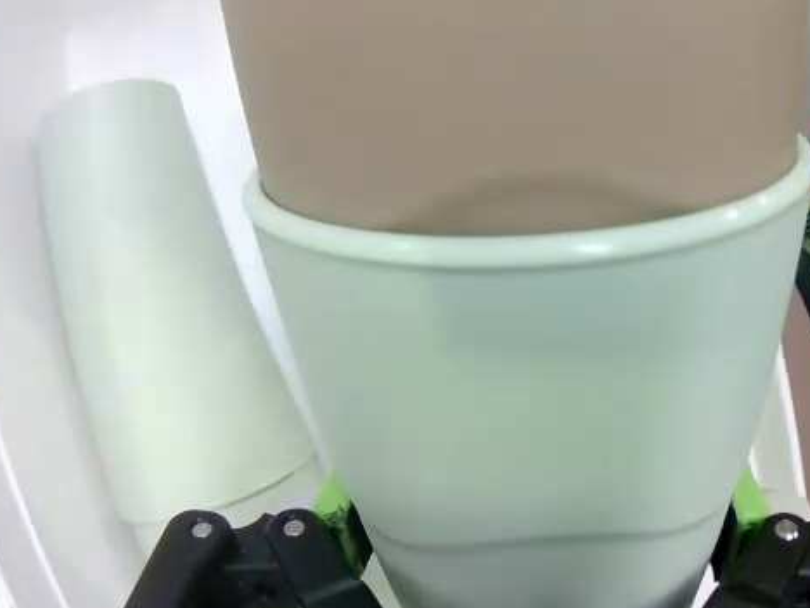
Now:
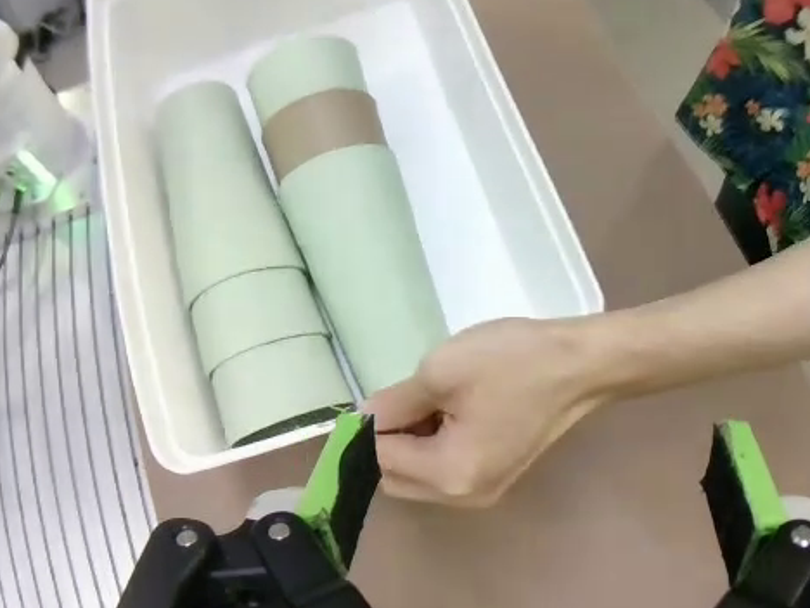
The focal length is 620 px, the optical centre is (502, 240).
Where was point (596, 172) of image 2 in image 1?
hidden
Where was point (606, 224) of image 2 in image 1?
hidden
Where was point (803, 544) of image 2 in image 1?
on the gripper
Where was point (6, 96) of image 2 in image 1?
out of view
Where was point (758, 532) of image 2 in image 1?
on the gripper
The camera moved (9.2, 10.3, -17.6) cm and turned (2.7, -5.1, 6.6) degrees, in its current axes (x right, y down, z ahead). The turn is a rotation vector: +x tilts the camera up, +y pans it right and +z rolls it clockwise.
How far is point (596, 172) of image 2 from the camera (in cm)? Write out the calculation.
Same point in image 1: hidden, so can't triangulate
Depth by eye ≈ 63.7 cm
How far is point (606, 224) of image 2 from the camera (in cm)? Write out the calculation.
Same point in image 1: hidden, so can't triangulate
Depth by eye ≈ 60.7 cm
